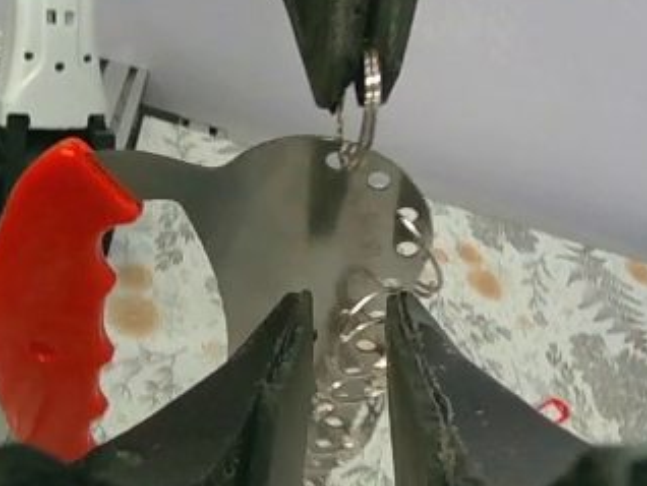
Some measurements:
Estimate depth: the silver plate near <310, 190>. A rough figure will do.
0.16 meters
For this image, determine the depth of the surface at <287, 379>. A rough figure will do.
0.10 meters
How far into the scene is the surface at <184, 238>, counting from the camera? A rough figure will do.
0.69 meters
